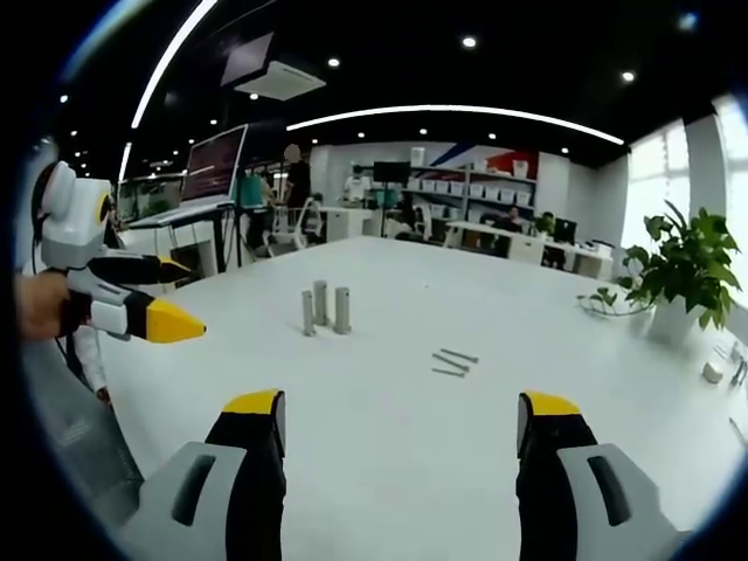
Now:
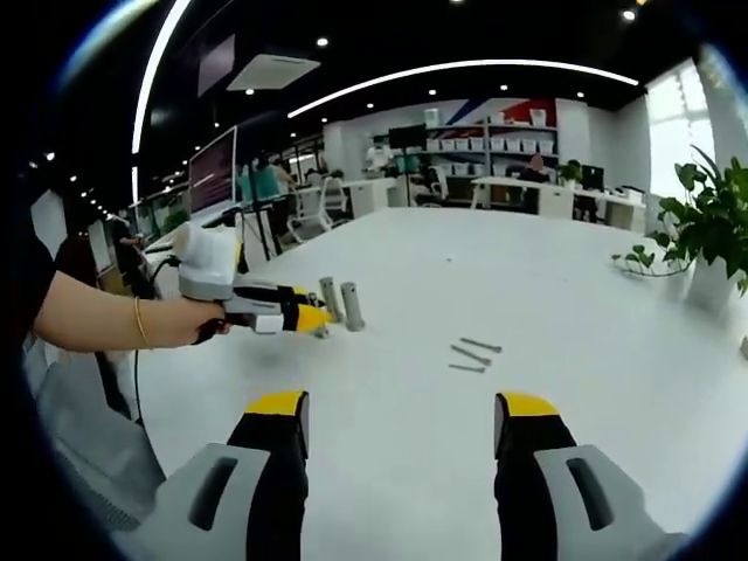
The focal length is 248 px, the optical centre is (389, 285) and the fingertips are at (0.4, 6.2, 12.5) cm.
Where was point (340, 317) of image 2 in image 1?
[327, 321]
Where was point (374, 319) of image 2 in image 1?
[359, 326]
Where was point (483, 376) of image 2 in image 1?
[463, 380]
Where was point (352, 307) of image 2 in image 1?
[342, 311]
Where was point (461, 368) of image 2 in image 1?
[443, 372]
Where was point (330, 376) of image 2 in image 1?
[313, 371]
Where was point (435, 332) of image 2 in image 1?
[417, 342]
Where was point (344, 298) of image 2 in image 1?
[336, 301]
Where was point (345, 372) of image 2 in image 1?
[332, 367]
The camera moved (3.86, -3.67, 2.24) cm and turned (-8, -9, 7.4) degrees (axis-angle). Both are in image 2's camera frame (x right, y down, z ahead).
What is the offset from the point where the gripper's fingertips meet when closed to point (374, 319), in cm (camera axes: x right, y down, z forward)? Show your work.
In image 1: (359, 326)
Lens distortion: small
Without the rotation = (359, 326) rotated by (8, 9, -7.4) degrees = (401, 292)
Disparity in x = 401 - 374 = 27 px
Pixels from centre = 401 - 389 = 12 px
Depth = (focal length * move right - pixels from centre * move ahead) / disparity = (248 * 3.86 - 12 * 2.24) / 27 = (957.28 - 26.88) / 27 = 930.4 / 27 = 34.5 cm
Right of the camera = (x - centre x) * depth / focal length = (374 - 389) * 34.5 / 248 = -2.1 cm
Down from the camera = (y - centre y) * depth / focal length = (319 - 285) * 34.5 / 248 = 4.7 cm
From the fingertips = (right, down, depth) - fingertips = (-2.1, 4.7, 34.5) - (0.4, 6.2, 12.5) = (-2.5, -1.5, 22.0) cm
Is that point where the fingertips would close? no
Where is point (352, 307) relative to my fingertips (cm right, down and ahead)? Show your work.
In image 1: (342, 311)
Lens distortion: small
Without the rotation = (342, 311) rotated by (8, 9, -7.4) degrees = (383, 279)
Disparity in x = 383 - 352 = 31 px
Pixels from centre = 383 - 389 = -6 px
Depth = (focal length * move right - pixels from centre * move ahead) / disparity = (248 * 3.86 - (-6) * 2.24) / 31 = (957.28 - (-13.44)) / 31 = 970.72 / 31 = 31.3 cm
Right of the camera = (x - centre x) * depth / focal length = (352 - 389) * 31.3 / 248 = -4.7 cm
Down from the camera = (y - centre y) * depth / focal length = (307 - 285) * 31.3 / 248 = 2.8 cm
From the fingertips = (right, down, depth) - fingertips = (-4.7, 2.8, 31.3) - (0.4, 6.2, 12.5) = (-5.1, -3.4, 18.8) cm
Is that point where the fingertips would close? no
